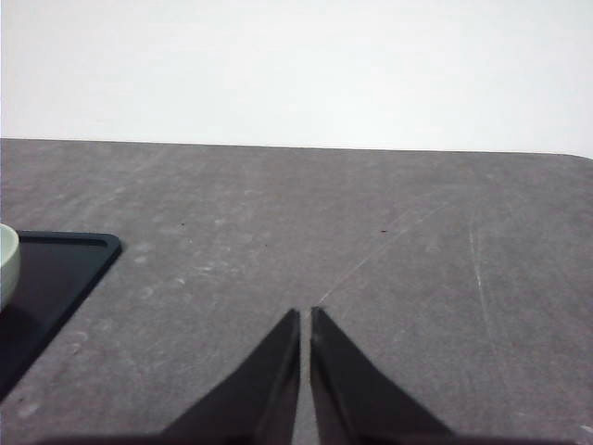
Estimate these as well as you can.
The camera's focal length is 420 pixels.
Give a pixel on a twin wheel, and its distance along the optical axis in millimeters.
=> I can't see the twin wheel here.
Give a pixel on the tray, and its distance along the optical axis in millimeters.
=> [55, 268], 385 mm
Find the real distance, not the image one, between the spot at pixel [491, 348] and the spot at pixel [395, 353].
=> Straight line: 72 mm.
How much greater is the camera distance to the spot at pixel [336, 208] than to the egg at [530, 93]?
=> I can't spot any egg.
